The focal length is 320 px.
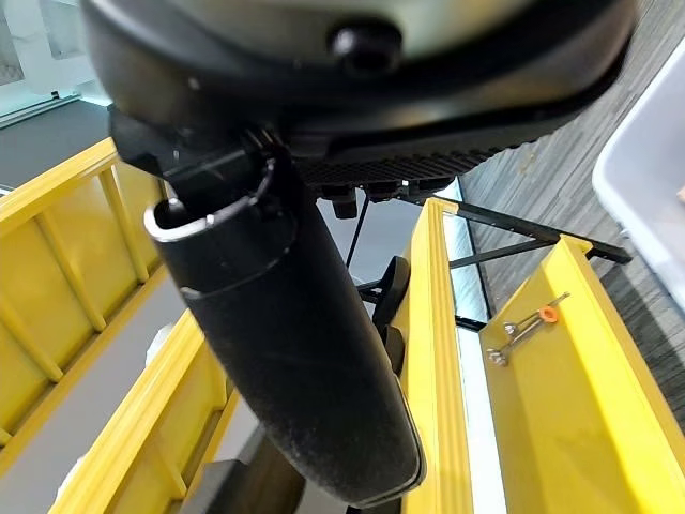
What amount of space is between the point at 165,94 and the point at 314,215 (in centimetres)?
3.1

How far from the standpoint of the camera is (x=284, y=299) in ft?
0.20

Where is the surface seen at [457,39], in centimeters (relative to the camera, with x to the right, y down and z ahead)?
(1.6, -3.2, 4.6)

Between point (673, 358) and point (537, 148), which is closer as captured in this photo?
point (673, 358)

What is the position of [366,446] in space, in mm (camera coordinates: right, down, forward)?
(6, 44, 78)

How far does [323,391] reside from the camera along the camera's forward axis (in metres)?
0.07

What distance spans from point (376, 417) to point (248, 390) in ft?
0.10

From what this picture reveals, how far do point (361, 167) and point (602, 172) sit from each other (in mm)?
470

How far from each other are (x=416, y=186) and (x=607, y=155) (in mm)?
436

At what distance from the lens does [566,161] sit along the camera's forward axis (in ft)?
4.17

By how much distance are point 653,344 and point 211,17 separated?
1.04 m

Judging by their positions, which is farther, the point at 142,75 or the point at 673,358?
the point at 673,358

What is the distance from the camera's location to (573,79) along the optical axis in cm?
5.1

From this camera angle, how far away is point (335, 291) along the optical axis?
0.07 m

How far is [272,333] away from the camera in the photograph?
6.4 cm

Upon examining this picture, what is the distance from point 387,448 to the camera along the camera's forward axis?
0.08m

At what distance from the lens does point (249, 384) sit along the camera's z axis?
0.07 m

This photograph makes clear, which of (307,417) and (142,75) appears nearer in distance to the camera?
(142,75)

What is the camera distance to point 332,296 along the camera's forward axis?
2.66 inches

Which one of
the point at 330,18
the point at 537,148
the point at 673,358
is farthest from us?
the point at 537,148

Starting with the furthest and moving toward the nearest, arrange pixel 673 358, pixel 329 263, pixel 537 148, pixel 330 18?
pixel 537 148 > pixel 673 358 > pixel 329 263 > pixel 330 18

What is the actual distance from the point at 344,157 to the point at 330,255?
20mm

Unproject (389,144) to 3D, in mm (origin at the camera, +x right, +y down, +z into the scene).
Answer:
(8, -22, 58)
